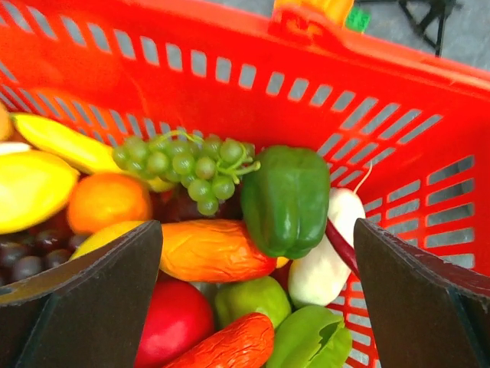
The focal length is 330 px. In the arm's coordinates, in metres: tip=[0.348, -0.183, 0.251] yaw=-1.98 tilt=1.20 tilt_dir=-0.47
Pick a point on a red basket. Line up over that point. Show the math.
Red basket: at (144, 68)
Where the gripper would land: (236, 256)
Error right in the picture: about -0.069 m
Error up in the picture: about 0.116 m
Picture right, in the arm's axes = (cos(yaw), sin(yaw)) = (cos(-1.98), sin(-1.98)) = (-0.398, -0.917)
Picture up, in the arm's axes = (-sin(yaw), cos(yaw)) = (0.917, -0.398)
Move = error right * picture right + error up * picture up = -0.069 * (-0.398, -0.917) + 0.116 * (0.917, -0.398) = (0.134, 0.017) m
Goal = tip + move = (0.348, -0.183) + (0.134, 0.017) = (0.482, -0.166) m
Length of the move = sqrt(0.134^2 + 0.017^2) = 0.135 m
Already lined up (within 0.02 m)? 0.135 >= 0.02, so no
